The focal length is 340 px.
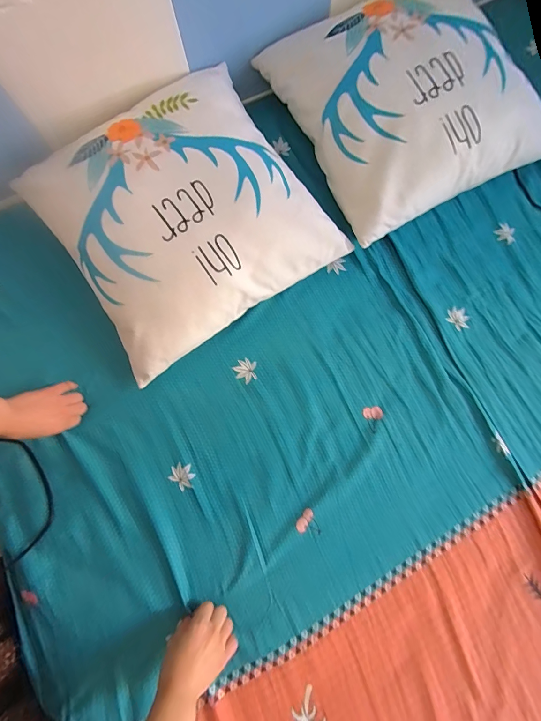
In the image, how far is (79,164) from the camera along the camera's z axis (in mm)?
522

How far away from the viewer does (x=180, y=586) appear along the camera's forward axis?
50.0 centimetres

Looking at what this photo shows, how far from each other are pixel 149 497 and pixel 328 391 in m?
0.327

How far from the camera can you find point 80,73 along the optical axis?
1.814 feet

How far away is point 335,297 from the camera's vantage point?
589 millimetres

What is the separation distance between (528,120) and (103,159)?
676 millimetres

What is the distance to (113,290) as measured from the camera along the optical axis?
0.514 meters

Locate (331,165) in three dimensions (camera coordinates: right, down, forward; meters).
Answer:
(0.102, -0.325, 0.558)

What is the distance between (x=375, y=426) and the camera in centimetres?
53.7

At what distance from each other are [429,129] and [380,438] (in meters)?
0.490

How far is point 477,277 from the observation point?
589 mm

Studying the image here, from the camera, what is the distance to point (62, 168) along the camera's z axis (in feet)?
1.730

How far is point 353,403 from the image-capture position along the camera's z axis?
55.3cm

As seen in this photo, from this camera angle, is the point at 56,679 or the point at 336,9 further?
the point at 336,9

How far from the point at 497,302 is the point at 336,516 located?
456 millimetres

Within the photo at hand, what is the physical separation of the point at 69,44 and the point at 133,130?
138mm

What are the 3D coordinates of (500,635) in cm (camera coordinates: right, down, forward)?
(32.3, 38.4, 46.1)

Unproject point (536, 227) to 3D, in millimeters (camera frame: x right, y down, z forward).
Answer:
(491, -245, 604)

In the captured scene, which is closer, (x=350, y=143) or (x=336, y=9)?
(x=350, y=143)

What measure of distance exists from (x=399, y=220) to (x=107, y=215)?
454 millimetres
